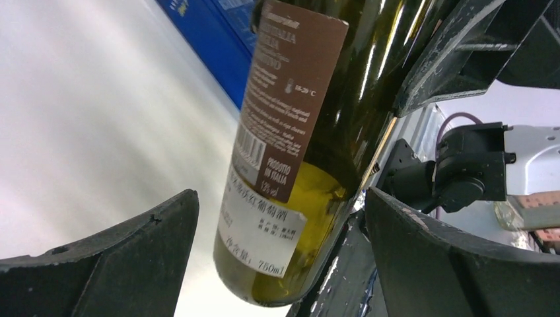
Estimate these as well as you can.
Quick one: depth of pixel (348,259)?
approx. 329 mm
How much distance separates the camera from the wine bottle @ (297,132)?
approx. 116 mm
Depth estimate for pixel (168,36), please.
approx. 277 mm
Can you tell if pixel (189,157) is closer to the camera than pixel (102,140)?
no
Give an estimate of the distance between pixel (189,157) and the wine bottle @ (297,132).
approx. 163 mm
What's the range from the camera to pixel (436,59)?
approx. 102 mm
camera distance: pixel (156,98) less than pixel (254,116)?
no
